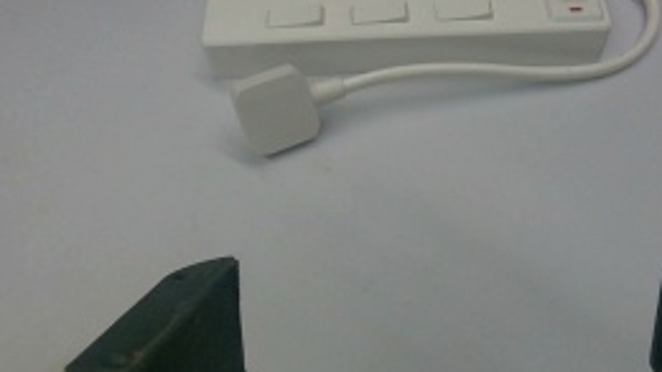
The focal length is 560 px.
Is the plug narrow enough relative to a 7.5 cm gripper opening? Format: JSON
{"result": true}
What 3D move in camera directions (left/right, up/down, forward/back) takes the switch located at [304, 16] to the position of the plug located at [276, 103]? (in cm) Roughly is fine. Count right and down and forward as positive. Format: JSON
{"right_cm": -1, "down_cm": 5, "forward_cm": -3}
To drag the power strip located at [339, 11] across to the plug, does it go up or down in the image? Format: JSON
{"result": "down"}
